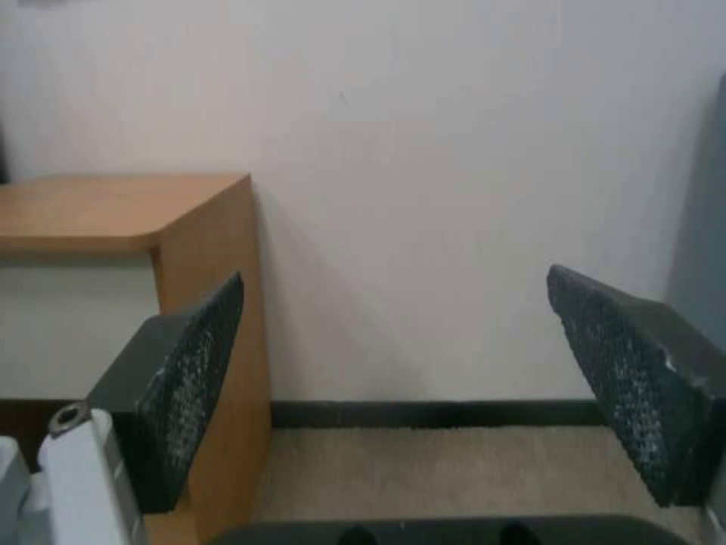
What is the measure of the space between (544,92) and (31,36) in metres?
0.926

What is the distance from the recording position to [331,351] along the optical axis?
81.6 cm

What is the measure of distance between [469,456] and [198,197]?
651 mm

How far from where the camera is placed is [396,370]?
0.826 m

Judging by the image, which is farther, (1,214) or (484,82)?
(484,82)

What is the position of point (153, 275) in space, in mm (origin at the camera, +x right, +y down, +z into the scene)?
(-240, 4, 414)

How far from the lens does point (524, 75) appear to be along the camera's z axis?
0.658 m

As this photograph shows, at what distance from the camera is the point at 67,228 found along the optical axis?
0.421m

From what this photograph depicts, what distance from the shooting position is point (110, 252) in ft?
1.332

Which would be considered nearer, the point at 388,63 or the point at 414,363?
the point at 388,63

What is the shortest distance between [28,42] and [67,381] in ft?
1.676

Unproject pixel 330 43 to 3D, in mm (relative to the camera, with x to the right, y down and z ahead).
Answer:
(-60, -302, 650)

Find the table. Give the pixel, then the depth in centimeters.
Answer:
(113, 205), 50.8 centimeters

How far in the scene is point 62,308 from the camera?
0.427 metres

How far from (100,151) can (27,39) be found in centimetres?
17.2

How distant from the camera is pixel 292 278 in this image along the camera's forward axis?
769mm

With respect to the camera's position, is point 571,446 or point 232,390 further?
point 571,446

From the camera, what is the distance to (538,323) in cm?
79.0
